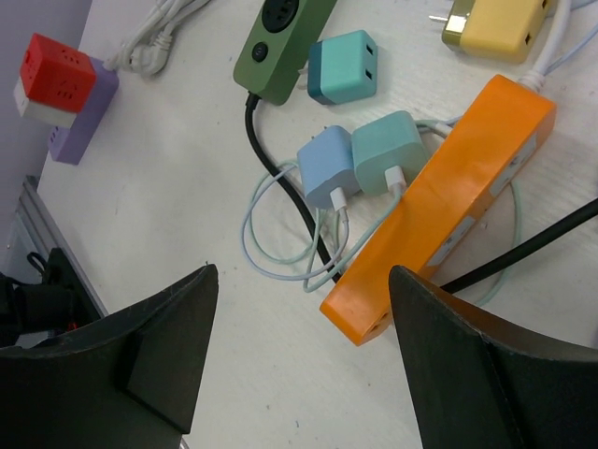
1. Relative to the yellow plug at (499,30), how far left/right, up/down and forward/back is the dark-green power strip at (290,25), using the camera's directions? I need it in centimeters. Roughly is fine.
12 centimetres left; 5 centimetres up; 8 centimetres forward.
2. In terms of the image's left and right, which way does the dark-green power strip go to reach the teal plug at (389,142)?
Right.
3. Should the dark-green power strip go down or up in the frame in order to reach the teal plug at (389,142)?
Down.
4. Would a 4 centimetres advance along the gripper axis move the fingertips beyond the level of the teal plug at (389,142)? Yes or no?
No.
